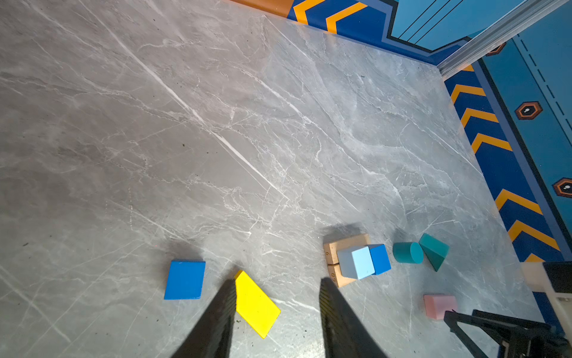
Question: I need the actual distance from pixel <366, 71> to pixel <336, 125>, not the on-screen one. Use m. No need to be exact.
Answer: 0.19m

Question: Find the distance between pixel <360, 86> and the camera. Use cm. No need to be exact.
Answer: 43cm

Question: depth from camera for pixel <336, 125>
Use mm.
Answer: 363mm

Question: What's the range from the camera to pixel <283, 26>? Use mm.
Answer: 381mm

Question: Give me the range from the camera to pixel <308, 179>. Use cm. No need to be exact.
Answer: 30cm

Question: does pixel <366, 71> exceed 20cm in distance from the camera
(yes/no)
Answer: yes

